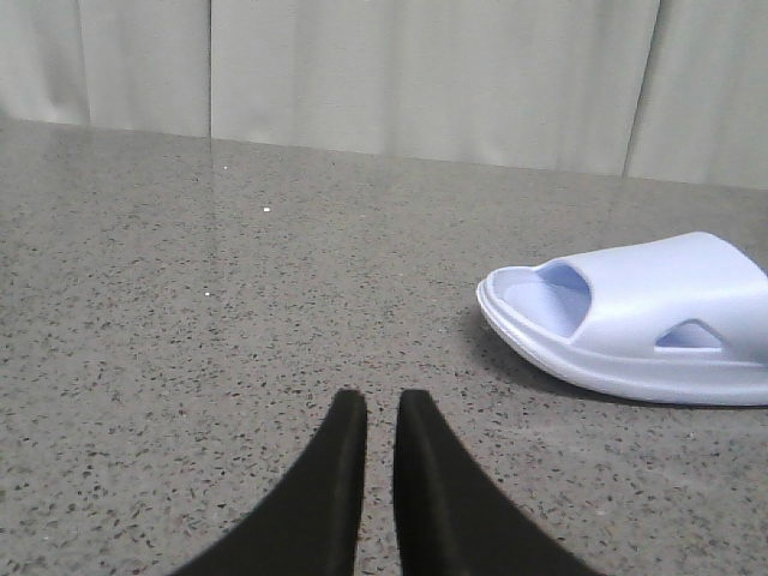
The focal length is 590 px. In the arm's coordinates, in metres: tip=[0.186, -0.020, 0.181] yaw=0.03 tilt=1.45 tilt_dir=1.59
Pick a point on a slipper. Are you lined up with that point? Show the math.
Slipper: at (637, 318)
Spot straight below the gripper: below the image
Offset right in the image: about 0.118 m
Offset up in the image: about 0.131 m
Image right, in the arm's axes = (cos(yaw), sin(yaw)) = (cos(0.03), sin(0.03)) = (1.000, 0.030)
Image up, in the arm's axes = (-sin(yaw), cos(yaw)) = (-0.030, 1.000)
Move = offset right * image right + offset up * image up = 0.118 * (1.000, 0.030) + 0.131 * (-0.030, 1.000) = (0.114, 0.135) m
New position = tip + move = (0.186, -0.020) + (0.114, 0.135) = (0.300, 0.115) m
Distance to move = sqrt(0.114^2 + 0.135^2) = 0.177 m
Lined up (within 0.02 m)? 0.177 >= 0.02, so no
